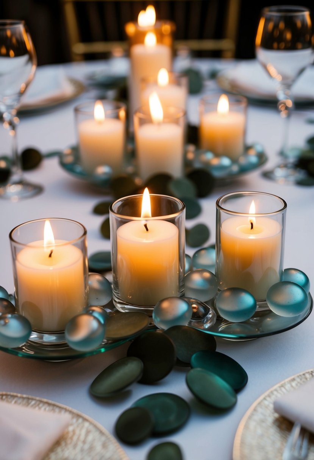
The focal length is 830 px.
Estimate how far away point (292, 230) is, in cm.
96.8
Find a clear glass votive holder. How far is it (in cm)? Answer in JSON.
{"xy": [49, 274], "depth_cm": 72.8}
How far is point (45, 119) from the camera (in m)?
1.376
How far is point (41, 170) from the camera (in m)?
1.190
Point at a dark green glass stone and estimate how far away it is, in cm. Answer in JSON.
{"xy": [165, 411], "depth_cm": 68.0}
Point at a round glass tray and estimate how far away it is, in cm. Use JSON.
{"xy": [192, 160], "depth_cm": 112.8}
